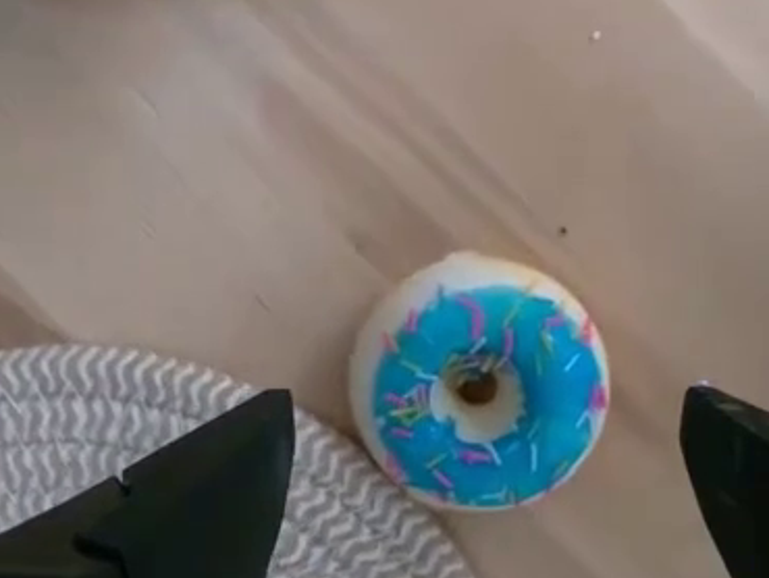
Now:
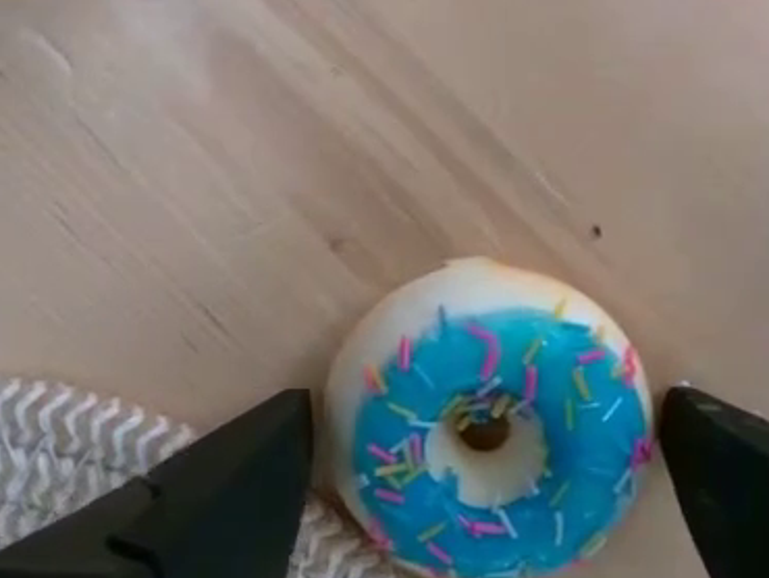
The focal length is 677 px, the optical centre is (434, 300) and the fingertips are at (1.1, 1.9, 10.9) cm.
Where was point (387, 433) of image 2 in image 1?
[400, 383]
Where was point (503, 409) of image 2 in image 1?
[489, 365]
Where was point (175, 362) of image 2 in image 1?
[236, 334]
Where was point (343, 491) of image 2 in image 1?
[365, 432]
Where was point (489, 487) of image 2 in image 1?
[480, 426]
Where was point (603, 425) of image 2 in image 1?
[565, 374]
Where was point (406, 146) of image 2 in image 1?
[413, 168]
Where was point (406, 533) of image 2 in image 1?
[415, 462]
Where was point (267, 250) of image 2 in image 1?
[305, 248]
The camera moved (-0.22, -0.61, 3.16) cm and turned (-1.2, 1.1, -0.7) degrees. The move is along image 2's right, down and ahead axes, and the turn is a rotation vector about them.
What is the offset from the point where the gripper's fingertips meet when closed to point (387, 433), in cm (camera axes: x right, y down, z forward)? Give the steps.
Match in image 1: (400, 383)
Lens distortion: small
With the camera's turn undone = (400, 383) rotated by (1.2, -1.1, 0.7) degrees = (386, 368)
Parallax in y = 368 - 433 = -65 px
Pixels from centre = 368 - 300 = 68 px
Depth = (focal length * move down - pixels from centre * move ahead) / parallax = (677 * (-0.61) - 68 * 3.16) / (-65) = (-412.97 - 214.88) / (-65) = -627.85 / (-65) = 9.7 cm
Right of the camera = (x - centre x) * depth / focal length = (387 - 434) * 9.7 / 677 = -0.7 cm
Down from the camera = (y - centre y) * depth / focal length = (433 - 300) * 9.7 / 677 = 1.9 cm
From the fingertips = (right, down, depth) - fingertips = (-0.7, 1.9, 9.7) - (1.1, 1.9, 10.9) = (-1.8, 0.0, -1.2) cm
Between the fingers? yes
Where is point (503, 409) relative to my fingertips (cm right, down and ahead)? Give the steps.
Match in image 1: (489, 365)
Lens distortion: small
With the camera's turn undone = (489, 365) rotated by (1.2, -1.1, 0.7) degrees = (475, 351)
Parallax in y = 351 - 409 = -58 px
Pixels from centre = 351 - 300 = 51 px
Depth = (focal length * move down - pixels from centre * move ahead) / parallax = (677 * (-0.61) - 51 * 3.16) / (-58) = (-412.97 - 161.16) / (-58) = -574.13 / (-58) = 9.9 cm
Right of the camera = (x - centre x) * depth / focal length = (503 - 434) * 9.9 / 677 = 1.0 cm
Down from the camera = (y - centre y) * depth / focal length = (409 - 300) * 9.9 / 677 = 1.6 cm
From the fingertips = (right, down, depth) - fingertips = (1.0, 1.6, 9.9) - (1.1, 1.9, 10.9) = (-0.1, -0.3, -1.0) cm
Between the fingers? yes
